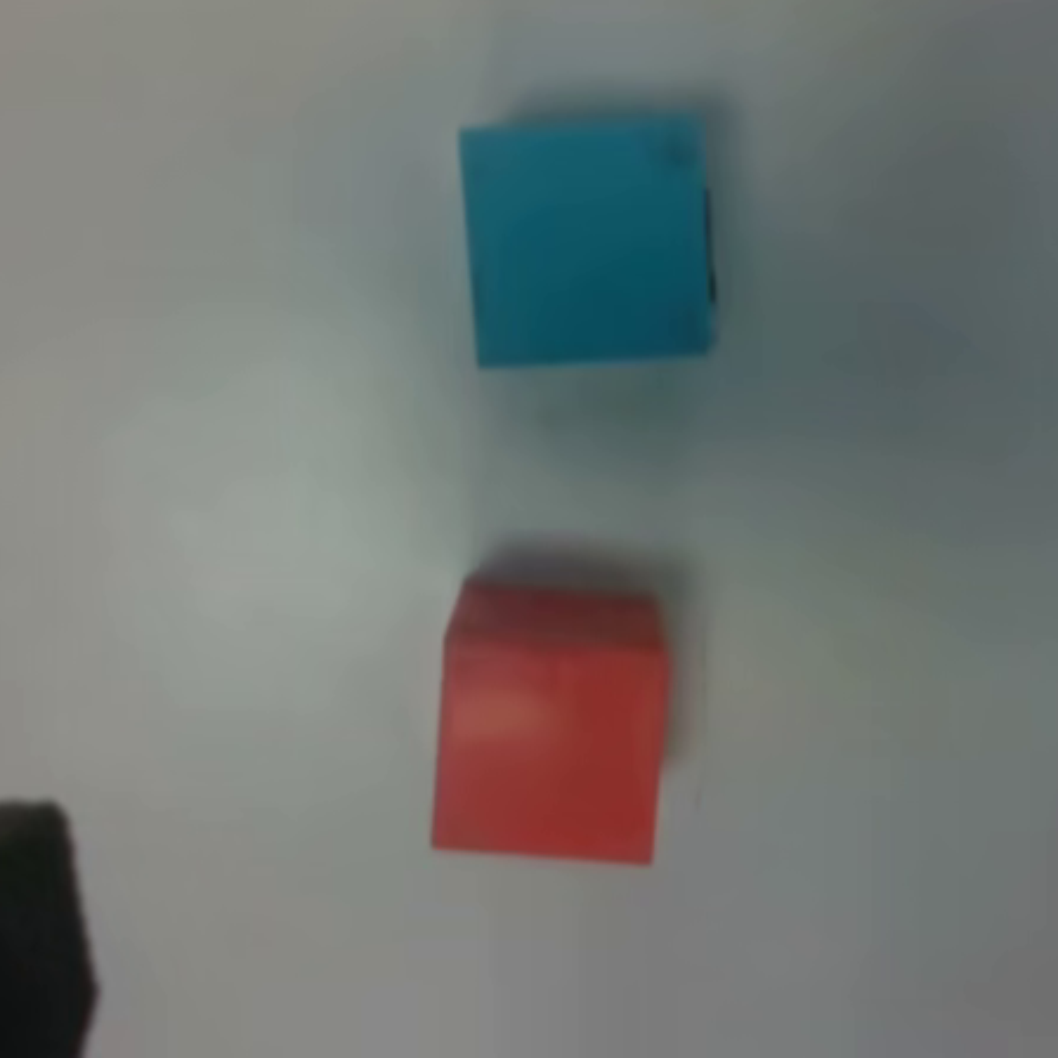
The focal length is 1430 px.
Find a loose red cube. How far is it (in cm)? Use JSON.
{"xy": [549, 723], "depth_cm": 25.3}
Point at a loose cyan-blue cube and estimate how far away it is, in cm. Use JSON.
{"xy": [589, 239], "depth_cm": 23.9}
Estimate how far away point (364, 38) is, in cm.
27.4
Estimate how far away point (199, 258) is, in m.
0.28
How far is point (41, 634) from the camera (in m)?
0.29
